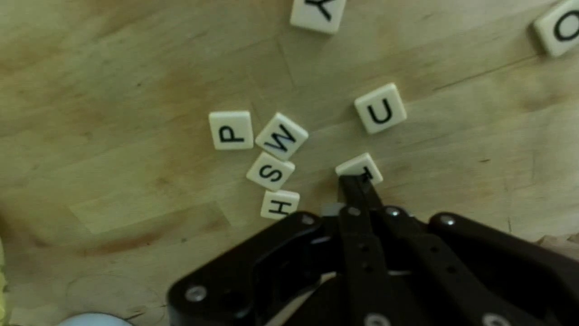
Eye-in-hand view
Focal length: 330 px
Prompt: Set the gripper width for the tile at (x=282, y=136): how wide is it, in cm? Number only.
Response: 1.9

